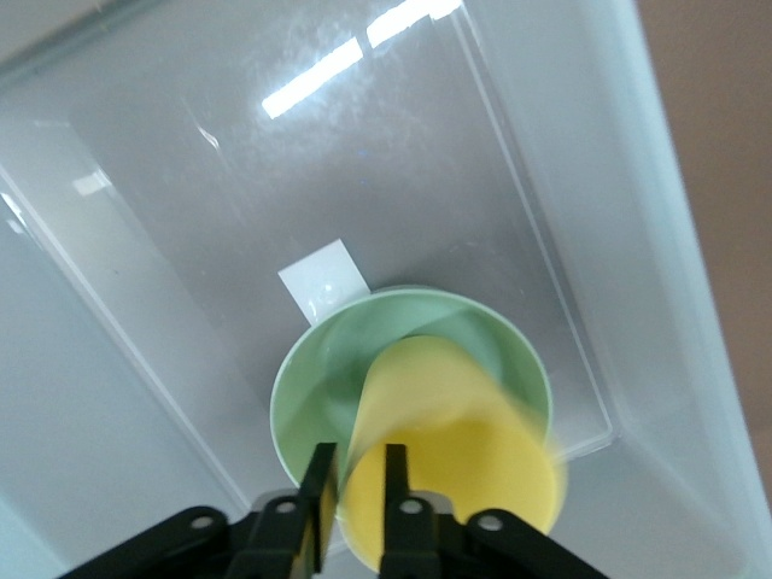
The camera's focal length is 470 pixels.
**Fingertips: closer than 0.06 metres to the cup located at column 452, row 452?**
yes

